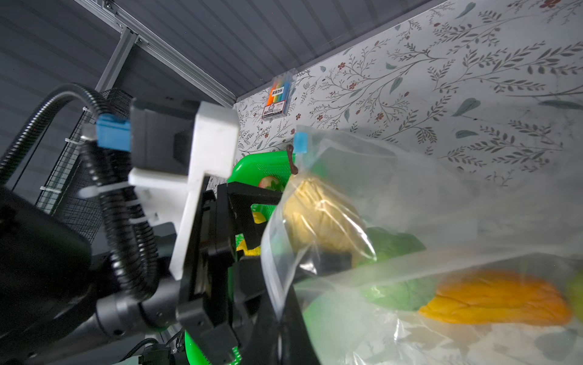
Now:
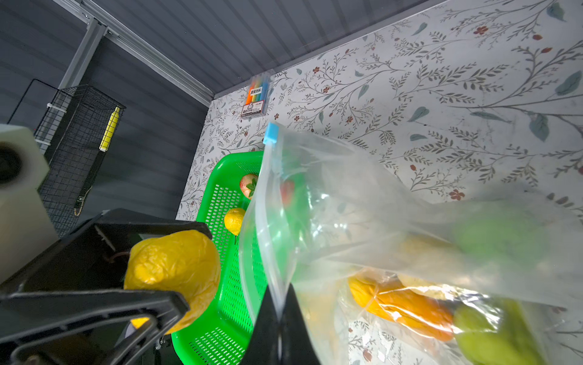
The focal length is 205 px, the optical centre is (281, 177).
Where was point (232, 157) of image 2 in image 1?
[251, 158]
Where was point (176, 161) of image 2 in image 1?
hidden
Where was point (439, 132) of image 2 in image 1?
[494, 127]
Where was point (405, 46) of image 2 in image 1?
[447, 32]
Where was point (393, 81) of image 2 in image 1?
[432, 71]
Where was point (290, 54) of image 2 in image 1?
[314, 52]
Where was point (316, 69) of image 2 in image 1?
[342, 65]
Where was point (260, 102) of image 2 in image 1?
[282, 102]
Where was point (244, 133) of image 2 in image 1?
[265, 135]
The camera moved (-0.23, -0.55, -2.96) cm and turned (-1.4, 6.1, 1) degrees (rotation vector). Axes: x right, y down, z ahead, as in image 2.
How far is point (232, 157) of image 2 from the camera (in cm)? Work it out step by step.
Same point in image 1: (251, 158)
Lens distortion: small
Corrected for the turn = (251, 158) rotated by (1.4, -6.1, -1) degrees = (228, 153)
Shift in x = 228 - 232 = -4 px, too small to triangulate
Depth by eye ≈ 46.1 cm
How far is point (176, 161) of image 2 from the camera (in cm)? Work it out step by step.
Same point in image 1: hidden, so can't triangulate
Depth by eye ≈ 78.1 cm
